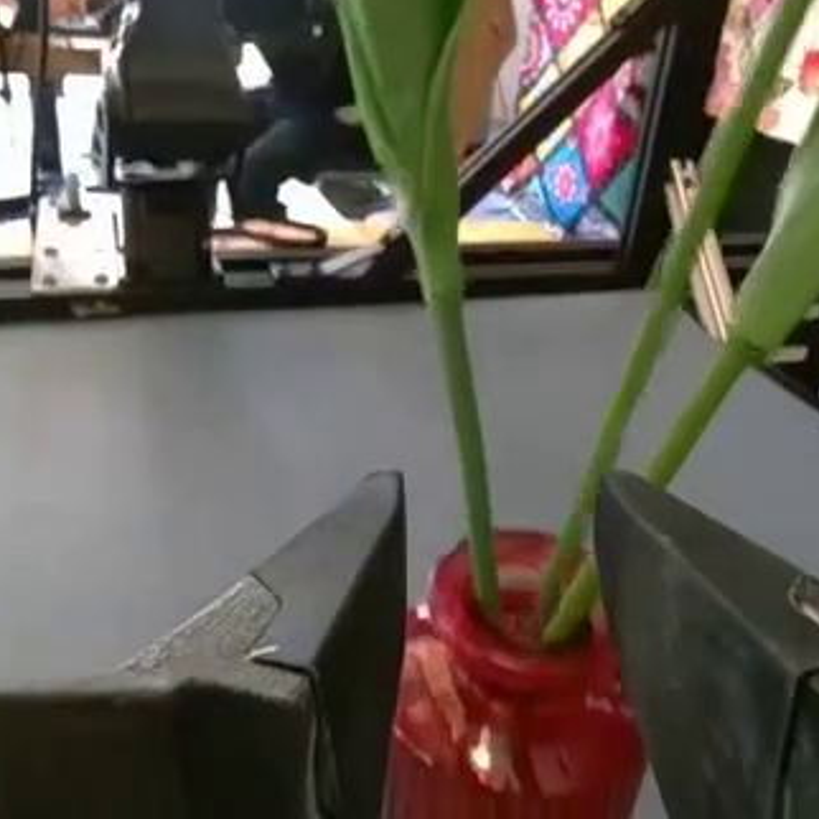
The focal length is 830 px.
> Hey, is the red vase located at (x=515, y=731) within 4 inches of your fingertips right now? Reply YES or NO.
YES.
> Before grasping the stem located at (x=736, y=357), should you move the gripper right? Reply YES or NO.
YES.
